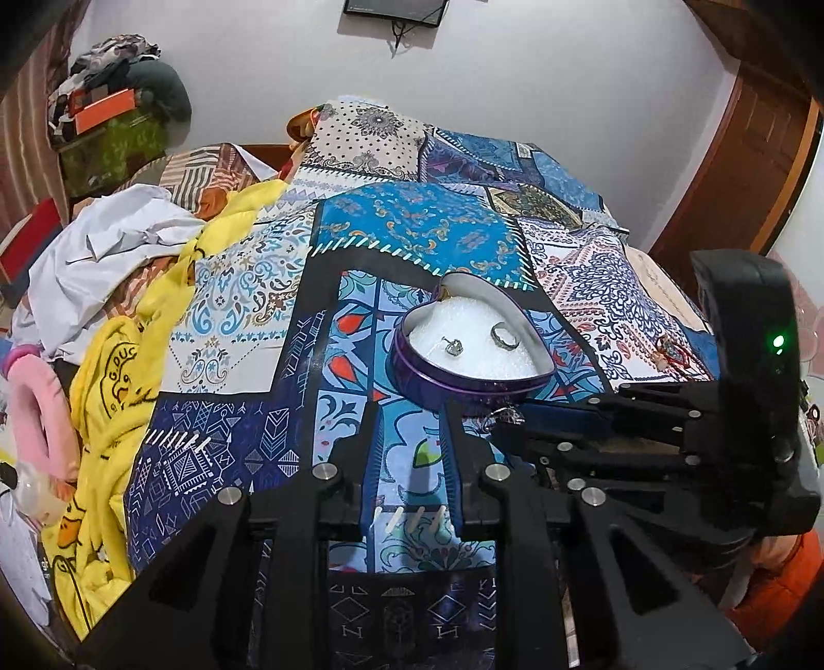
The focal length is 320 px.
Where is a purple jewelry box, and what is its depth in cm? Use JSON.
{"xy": [425, 382], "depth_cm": 16.6}
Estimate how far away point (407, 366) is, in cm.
16.8
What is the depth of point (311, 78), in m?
1.002
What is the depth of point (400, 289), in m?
0.238
